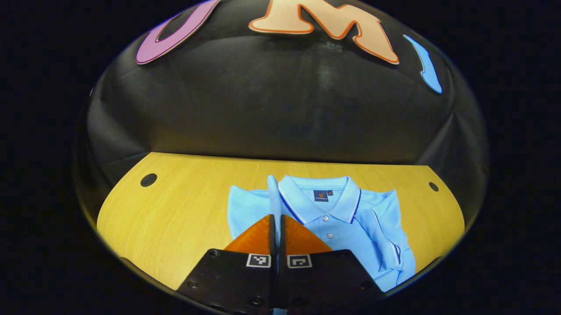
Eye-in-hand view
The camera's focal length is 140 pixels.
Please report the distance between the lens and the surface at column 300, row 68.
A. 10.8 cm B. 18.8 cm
B
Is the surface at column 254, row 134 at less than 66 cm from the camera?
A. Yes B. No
A
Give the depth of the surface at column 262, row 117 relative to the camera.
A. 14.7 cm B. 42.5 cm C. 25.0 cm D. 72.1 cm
C
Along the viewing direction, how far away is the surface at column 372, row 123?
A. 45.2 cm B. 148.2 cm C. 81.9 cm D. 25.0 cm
D
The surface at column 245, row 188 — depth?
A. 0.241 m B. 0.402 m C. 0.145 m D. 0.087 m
A
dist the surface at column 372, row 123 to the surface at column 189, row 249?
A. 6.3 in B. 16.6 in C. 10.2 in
B
